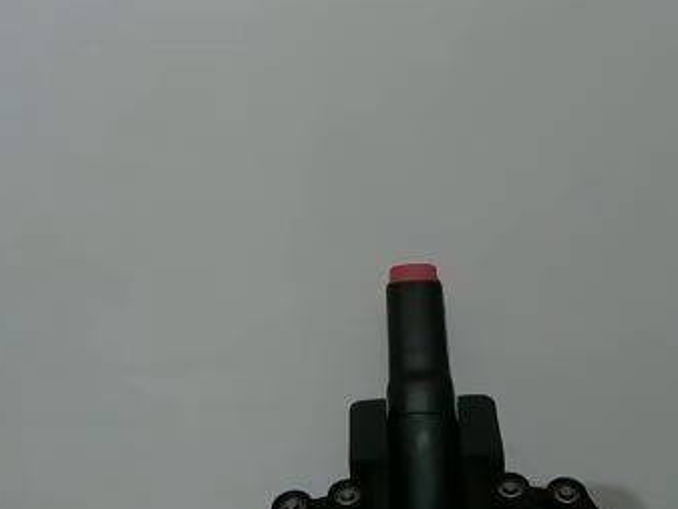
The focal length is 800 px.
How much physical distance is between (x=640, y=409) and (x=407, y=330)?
6.7 centimetres

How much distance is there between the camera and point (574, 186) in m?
0.218

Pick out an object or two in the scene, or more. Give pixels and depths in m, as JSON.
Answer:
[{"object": "black pen", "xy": [413, 336], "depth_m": 0.167}]

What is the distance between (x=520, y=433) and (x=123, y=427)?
9.3 centimetres

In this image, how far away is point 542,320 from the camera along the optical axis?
0.661 feet

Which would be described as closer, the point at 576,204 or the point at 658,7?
the point at 576,204

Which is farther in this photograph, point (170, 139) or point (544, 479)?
point (170, 139)

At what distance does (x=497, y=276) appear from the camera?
8.16 inches

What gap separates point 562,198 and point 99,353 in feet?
0.418

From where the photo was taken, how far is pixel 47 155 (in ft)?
0.743

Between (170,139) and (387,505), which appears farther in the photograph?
(170,139)

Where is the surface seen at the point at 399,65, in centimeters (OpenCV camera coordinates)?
(1.8, -5.8, 23.7)

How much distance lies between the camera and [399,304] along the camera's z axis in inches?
6.71

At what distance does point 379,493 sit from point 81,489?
73 millimetres

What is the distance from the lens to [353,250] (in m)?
0.212

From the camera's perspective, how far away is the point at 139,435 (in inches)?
7.57

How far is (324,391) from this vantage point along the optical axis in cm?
19.5

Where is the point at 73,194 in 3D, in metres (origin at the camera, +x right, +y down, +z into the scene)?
(-0.072, -0.017, 0.221)
